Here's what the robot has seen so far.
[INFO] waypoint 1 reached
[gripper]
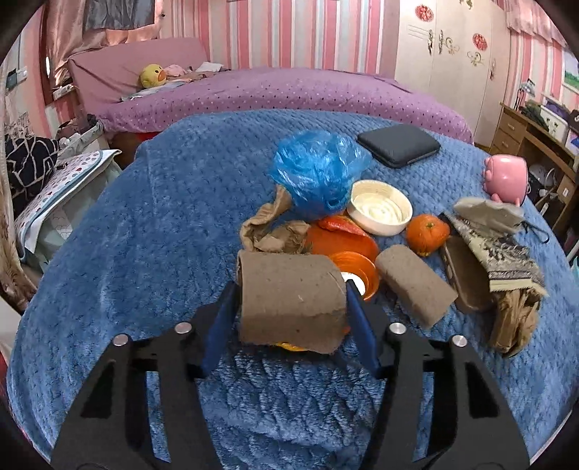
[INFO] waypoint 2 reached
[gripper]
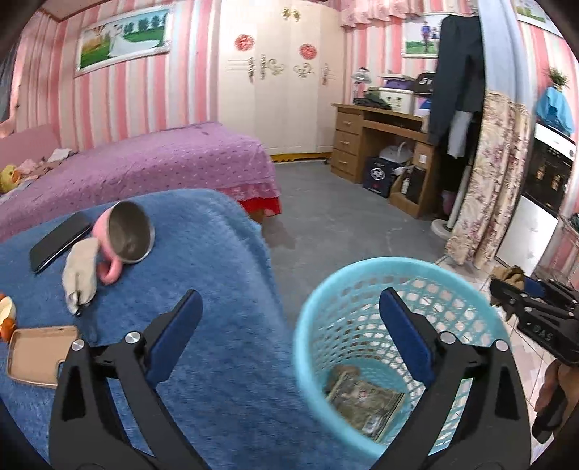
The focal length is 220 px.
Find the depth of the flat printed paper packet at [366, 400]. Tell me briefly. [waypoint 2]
Roughly 10.6in from the viewpoint.
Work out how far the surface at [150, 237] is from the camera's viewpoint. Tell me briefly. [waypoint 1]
It's about 6.6in away.
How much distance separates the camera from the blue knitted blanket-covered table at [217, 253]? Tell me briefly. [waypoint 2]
I'd say 10.4in.
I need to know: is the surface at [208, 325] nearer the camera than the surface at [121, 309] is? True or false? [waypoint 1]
True
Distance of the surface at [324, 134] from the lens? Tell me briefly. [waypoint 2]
Maybe 103.0in.
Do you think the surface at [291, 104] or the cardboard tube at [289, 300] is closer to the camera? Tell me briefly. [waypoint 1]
It's the cardboard tube at [289, 300].
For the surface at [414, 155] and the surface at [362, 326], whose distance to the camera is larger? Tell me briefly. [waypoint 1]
The surface at [414, 155] is more distant.
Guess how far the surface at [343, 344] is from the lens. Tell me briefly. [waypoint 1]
Looks like 4.5in.
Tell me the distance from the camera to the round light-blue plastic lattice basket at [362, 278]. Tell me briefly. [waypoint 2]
Roughly 10.3in from the viewpoint.
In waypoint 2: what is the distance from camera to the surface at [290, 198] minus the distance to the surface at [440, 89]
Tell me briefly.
by 30.4in
